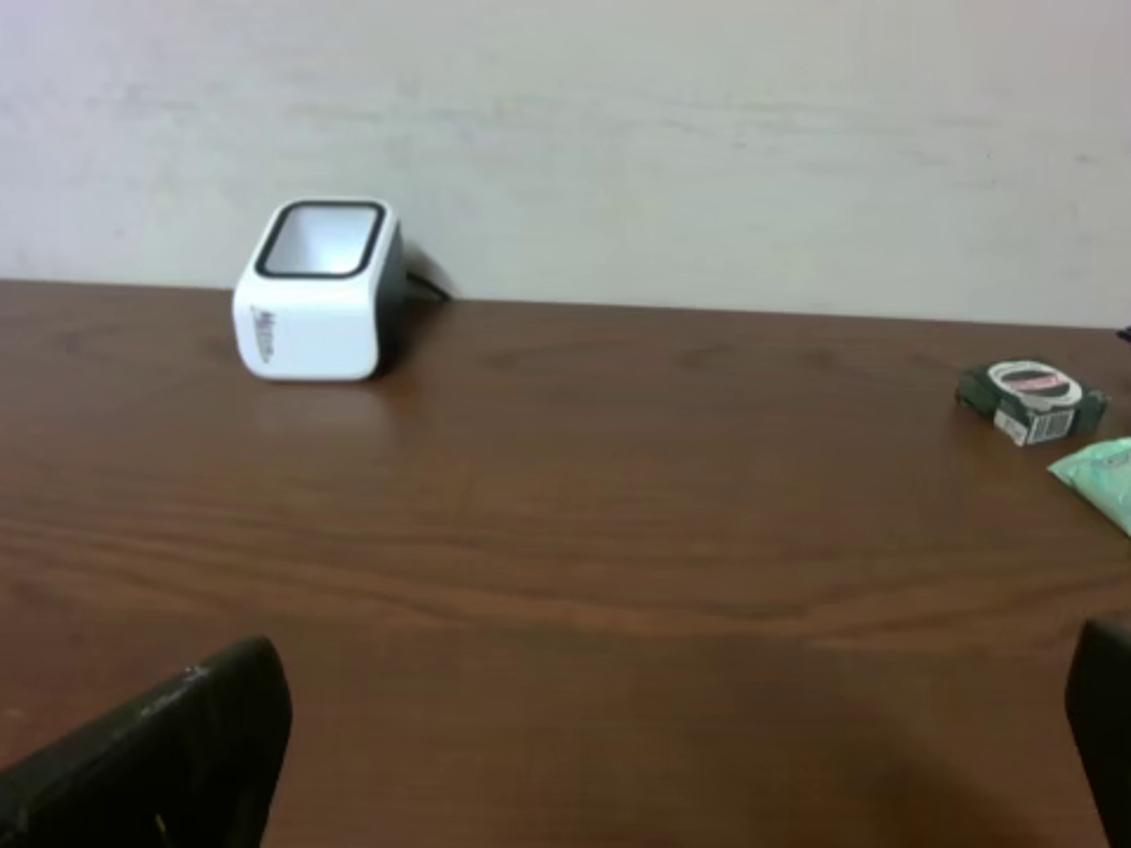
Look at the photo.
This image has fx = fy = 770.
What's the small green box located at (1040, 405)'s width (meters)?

about 0.078 m

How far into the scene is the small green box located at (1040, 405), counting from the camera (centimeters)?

about 45.4 cm

